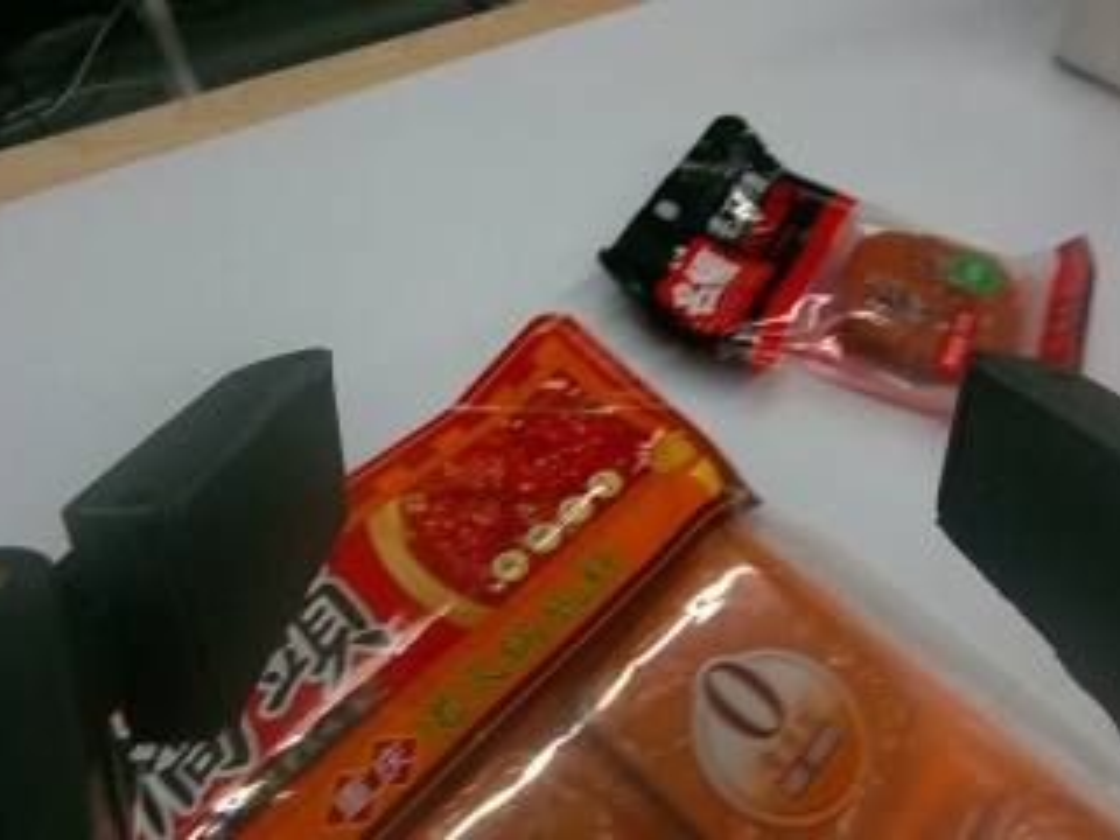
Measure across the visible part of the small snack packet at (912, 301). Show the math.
Physical size ≈ 14.9 cm
Edges: (646, 207), (1078, 360)
Size in the image = √((1078 - 646)² + (360 - 207)²) = 458 px
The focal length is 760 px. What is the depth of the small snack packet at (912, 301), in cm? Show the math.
Depth = focal length × physical size / size in the image = 760 × 14.9 / 458 = 24.7 cm
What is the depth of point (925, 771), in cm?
15.5
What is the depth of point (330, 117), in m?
0.332
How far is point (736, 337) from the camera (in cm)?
24.0
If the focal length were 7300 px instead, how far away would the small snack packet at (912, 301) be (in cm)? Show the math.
Depth = focal length × physical size / size in the image = 7300 × 14.9 / 458 = 237.5 cm
